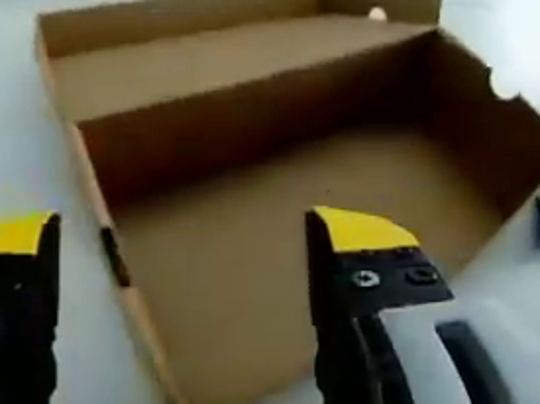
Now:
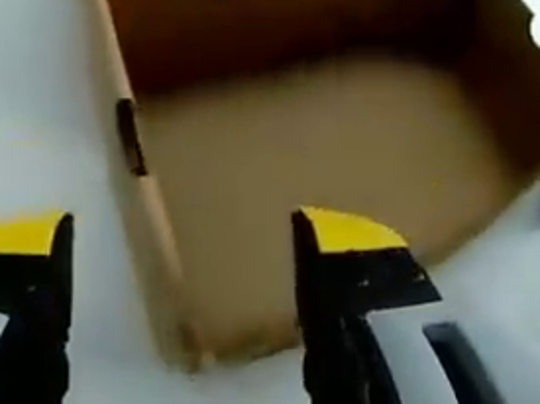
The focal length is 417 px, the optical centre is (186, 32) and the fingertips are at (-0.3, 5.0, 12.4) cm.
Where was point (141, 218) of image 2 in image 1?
[129, 322]
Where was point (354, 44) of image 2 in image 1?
[323, 126]
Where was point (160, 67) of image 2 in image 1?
[140, 178]
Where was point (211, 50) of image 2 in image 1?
[186, 163]
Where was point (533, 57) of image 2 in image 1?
[495, 108]
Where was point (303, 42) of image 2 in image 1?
[274, 132]
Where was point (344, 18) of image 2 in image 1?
[311, 105]
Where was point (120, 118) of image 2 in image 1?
[104, 240]
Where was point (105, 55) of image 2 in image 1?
[84, 183]
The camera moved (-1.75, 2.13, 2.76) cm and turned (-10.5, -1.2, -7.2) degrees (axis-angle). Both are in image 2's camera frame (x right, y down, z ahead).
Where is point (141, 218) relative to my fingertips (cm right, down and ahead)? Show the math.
Match in image 1: (129, 322)
Lens distortion: too large to triangulate
Estimated depth: about 11.9 cm
Right of the camera: about -1.4 cm
Down from the camera: about 5.7 cm
Offset = (right, down, depth) - fingertips = (-1.4, 5.7, 11.9) - (-0.3, 5.0, 12.4) = (-1.1, 0.7, -0.5) cm
Between the fingers? yes
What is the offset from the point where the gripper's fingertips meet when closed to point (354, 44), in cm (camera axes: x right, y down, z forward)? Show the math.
Match in image 1: (323, 126)
Lens distortion: too large to triangulate
Estimated depth: about 27.7 cm
Right of the camera: about 11.8 cm
Down from the camera: about 0.8 cm
Offset = (right, down, depth) - fingertips = (11.8, 0.8, 27.7) - (-0.3, 5.0, 12.4) = (12.1, -4.2, 15.3) cm
Between the fingers? no
